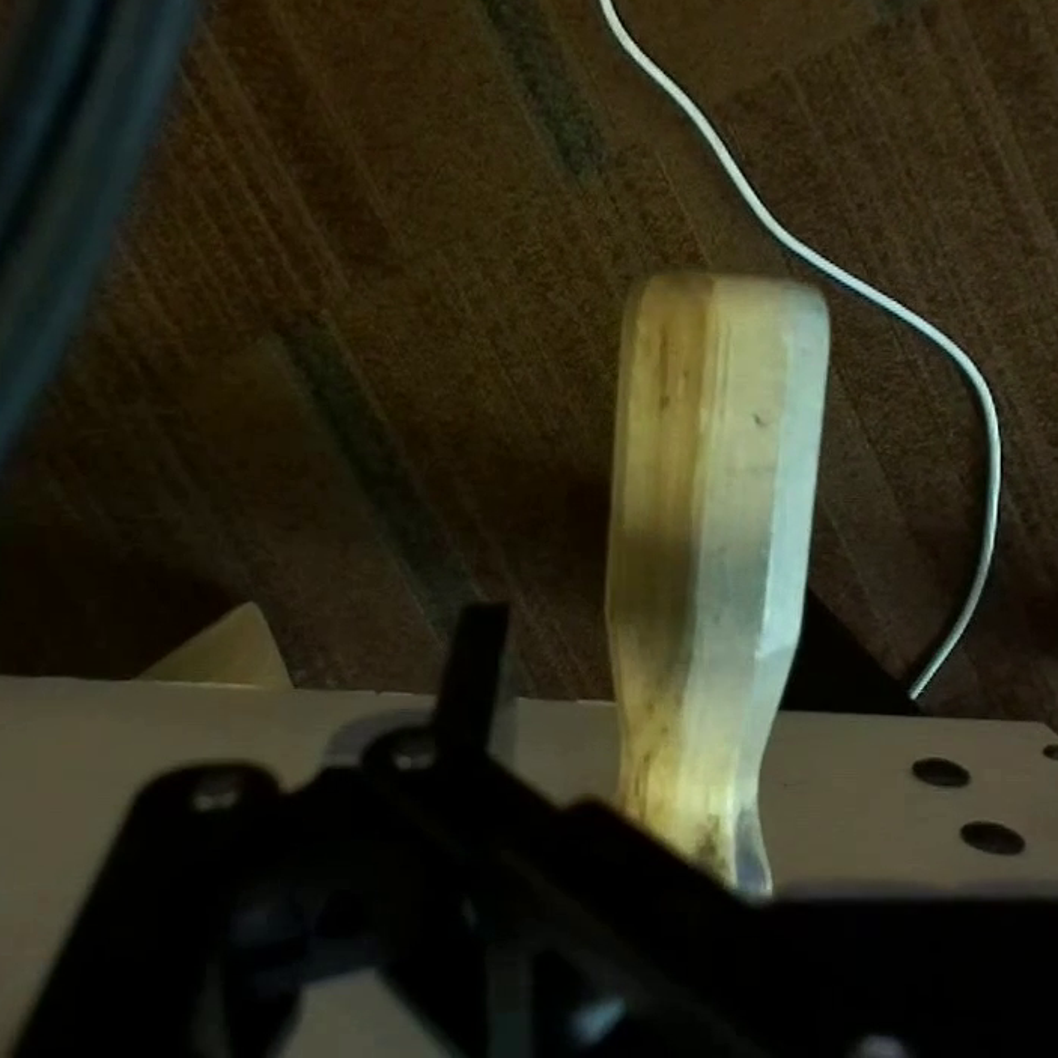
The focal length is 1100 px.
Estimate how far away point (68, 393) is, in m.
1.02
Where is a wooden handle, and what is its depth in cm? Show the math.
Location: (721, 355)
Endpoints: (608, 572), (804, 591)
Span in pixels = √((804 − 608)² + (591 − 572)²) = 197 px
Real span ≈ 3.6 cm
Distance from the camera = focal length × real span ÷ span in pixels = 1100 × 3.6 ÷ 197 = 20.1 cm
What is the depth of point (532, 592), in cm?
108.7
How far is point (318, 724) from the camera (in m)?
0.44
